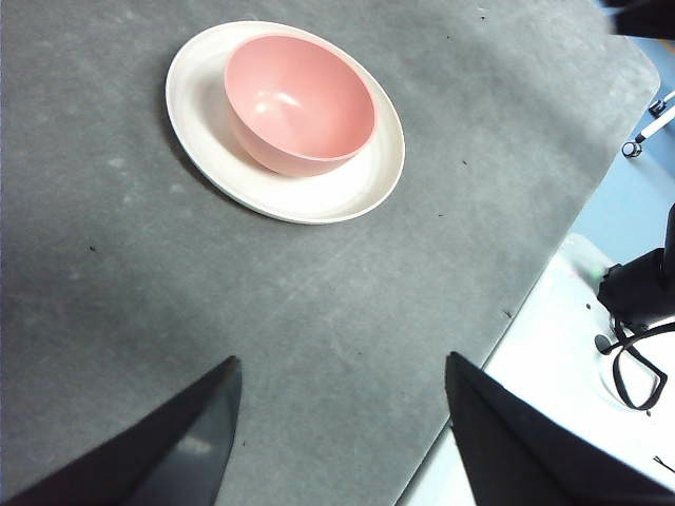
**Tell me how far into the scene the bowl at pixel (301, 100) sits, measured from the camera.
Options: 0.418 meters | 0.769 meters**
0.418 meters

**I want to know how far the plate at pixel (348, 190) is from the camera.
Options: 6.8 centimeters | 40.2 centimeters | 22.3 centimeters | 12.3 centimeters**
40.2 centimeters

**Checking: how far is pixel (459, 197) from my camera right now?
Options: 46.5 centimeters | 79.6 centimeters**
46.5 centimeters

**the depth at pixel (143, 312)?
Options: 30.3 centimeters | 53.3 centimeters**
30.3 centimeters

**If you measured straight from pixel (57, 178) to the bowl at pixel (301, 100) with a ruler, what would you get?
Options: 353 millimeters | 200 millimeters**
200 millimeters

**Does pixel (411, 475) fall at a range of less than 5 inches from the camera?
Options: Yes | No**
No

